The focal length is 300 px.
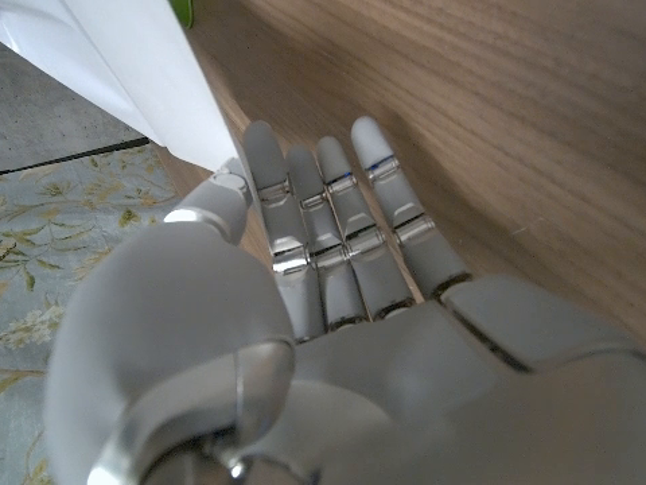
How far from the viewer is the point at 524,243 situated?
0.152 m

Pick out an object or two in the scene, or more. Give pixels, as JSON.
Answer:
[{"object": "white strip", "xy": [140, 68]}]

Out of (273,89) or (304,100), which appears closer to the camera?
(304,100)

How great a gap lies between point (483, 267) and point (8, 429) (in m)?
0.577

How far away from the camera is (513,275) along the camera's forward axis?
0.161m

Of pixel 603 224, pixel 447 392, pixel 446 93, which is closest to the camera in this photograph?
pixel 447 392

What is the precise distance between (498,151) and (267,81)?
0.217m

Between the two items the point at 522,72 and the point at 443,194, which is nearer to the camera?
the point at 522,72

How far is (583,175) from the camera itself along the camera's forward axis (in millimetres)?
128

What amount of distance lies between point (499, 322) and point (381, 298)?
0.143 feet

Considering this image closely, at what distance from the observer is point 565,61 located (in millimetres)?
123

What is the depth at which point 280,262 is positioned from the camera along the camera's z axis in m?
0.116

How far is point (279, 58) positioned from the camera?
0.849 ft

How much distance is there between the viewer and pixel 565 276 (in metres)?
0.143

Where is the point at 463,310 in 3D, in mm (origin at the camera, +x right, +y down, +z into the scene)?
(34, 16, 75)

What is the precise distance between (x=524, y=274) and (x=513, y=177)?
0.148 feet

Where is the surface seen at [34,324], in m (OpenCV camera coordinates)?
(-0.485, 0.126, 0.475)

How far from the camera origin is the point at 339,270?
0.382 ft
